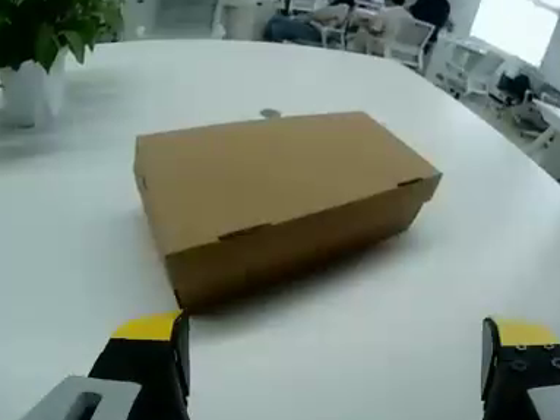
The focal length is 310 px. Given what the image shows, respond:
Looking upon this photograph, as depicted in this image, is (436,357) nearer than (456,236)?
Yes

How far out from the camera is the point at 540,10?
3018 millimetres

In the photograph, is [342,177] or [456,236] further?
[456,236]

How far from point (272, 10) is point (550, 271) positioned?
10.728 ft

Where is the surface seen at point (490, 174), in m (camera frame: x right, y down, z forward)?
(0.425, -0.068, 0.526)

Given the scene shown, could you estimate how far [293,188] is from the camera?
258 mm

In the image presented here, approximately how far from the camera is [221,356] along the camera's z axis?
0.23 m

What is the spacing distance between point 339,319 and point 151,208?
7.41 inches

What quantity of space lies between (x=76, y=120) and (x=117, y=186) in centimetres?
22.6

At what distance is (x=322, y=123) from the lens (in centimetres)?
35.4

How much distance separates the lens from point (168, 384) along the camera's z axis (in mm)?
77

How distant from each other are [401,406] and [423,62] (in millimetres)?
3965

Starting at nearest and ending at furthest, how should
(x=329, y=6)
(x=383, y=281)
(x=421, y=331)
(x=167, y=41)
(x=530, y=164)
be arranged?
(x=421, y=331) → (x=383, y=281) → (x=530, y=164) → (x=167, y=41) → (x=329, y=6)

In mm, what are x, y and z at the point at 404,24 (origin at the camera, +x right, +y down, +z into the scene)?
(1199, -1884, 2553)

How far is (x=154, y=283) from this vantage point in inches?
10.72

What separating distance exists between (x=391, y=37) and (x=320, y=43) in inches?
28.77

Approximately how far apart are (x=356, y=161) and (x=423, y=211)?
0.17 m

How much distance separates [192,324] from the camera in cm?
25.0

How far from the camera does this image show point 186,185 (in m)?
0.24

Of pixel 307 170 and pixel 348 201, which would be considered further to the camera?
pixel 307 170

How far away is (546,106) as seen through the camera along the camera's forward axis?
1.59 meters

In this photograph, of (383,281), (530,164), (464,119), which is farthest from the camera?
(464,119)

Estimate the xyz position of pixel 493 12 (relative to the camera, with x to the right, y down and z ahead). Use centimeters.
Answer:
(382.6, -368.5, 387.3)
